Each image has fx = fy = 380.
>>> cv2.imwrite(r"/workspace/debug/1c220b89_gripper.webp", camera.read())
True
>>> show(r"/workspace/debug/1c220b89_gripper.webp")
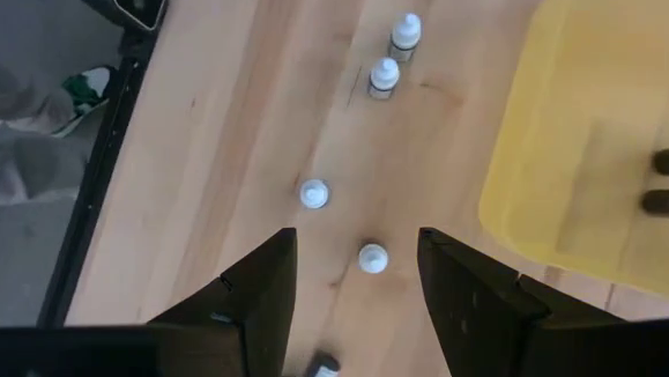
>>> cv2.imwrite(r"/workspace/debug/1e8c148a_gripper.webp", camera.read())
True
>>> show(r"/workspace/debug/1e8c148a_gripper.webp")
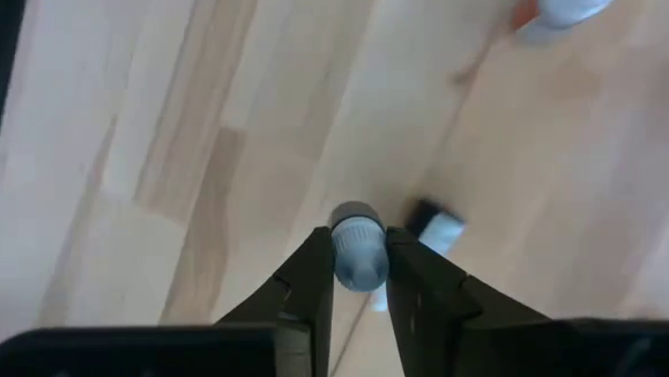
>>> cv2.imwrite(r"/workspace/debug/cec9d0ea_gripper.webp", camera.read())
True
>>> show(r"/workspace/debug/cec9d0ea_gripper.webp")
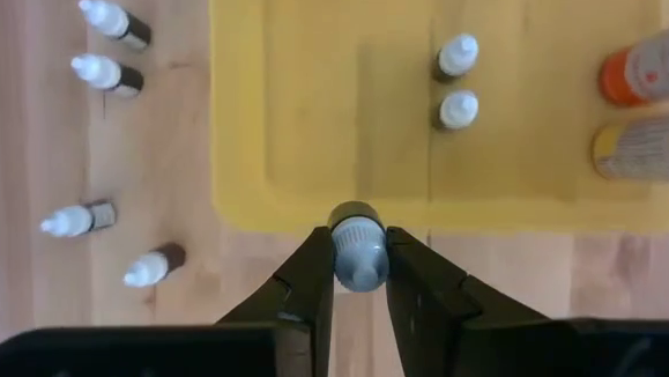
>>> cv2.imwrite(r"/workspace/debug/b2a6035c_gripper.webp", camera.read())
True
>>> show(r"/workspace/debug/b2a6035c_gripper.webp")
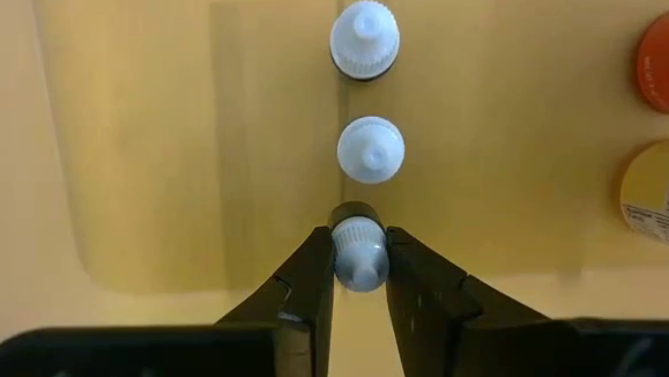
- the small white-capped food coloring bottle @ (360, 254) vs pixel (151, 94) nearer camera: small white-capped food coloring bottle @ (360, 254)
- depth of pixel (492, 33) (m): 0.13
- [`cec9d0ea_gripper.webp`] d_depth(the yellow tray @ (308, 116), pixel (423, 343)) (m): 0.16
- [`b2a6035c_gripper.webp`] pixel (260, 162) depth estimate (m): 0.14
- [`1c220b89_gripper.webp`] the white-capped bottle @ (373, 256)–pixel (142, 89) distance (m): 0.21
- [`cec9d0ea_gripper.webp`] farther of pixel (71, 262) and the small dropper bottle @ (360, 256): pixel (71, 262)
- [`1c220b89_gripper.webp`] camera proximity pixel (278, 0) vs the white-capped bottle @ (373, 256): white-capped bottle @ (373, 256)
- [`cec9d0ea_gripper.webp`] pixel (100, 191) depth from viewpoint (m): 0.25
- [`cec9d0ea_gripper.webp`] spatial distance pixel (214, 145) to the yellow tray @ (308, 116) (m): 0.06
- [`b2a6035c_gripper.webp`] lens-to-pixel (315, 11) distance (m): 0.13
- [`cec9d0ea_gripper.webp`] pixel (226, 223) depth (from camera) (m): 0.24
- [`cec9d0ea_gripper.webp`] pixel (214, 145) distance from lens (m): 0.24
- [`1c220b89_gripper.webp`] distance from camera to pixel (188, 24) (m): 0.28
